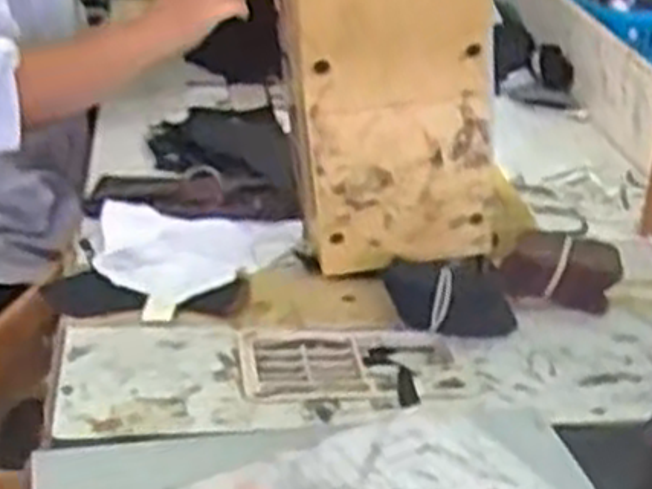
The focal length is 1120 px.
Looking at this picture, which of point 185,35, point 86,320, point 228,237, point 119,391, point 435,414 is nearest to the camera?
point 435,414

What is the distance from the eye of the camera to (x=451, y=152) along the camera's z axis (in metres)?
0.832

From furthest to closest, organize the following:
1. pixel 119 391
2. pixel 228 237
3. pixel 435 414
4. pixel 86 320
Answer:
pixel 228 237 → pixel 86 320 → pixel 119 391 → pixel 435 414

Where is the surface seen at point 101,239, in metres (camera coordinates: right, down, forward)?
(-0.178, -0.004, 0.919)

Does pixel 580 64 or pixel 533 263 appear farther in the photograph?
pixel 580 64

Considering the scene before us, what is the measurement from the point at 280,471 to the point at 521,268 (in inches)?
13.27

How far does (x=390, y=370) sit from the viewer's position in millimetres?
755

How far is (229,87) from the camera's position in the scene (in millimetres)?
1390

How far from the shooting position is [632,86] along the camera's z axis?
127.3 centimetres

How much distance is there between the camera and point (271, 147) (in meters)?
1.132

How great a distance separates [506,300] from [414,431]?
23.4 centimetres

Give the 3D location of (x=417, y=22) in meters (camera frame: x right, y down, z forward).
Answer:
(0.064, -0.153, 0.777)

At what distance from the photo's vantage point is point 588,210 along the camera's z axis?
3.514 ft

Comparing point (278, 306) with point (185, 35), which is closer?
point (278, 306)

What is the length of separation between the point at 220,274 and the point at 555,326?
0.843 ft

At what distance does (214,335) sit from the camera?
78.5cm

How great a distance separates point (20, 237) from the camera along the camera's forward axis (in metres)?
1.268

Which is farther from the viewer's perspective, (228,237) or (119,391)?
(228,237)

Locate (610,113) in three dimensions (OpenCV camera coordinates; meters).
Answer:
(0.352, -0.163, 1.374)

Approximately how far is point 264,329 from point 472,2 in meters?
0.269

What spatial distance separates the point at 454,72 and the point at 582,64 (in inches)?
25.70

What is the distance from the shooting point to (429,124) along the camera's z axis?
821 millimetres

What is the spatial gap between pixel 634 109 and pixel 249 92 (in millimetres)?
454
